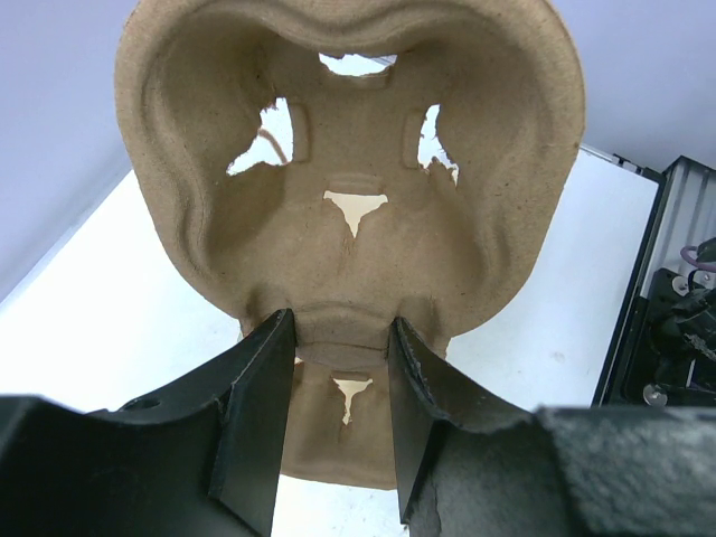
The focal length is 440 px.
Query: Would you say the point at [203, 412] is behind the point at [79, 165], depth-wise, from the camera's view?
Result: nope
Query: How far does the point at [398, 209] sit from the point at [365, 445], in inches?
Result: 4.3 in
Query: Is the point at [398, 209] less than 4 in out from the lens?
Result: nope
Query: Farther one, the point at [365, 445] or the point at [111, 173]?
Result: the point at [111, 173]
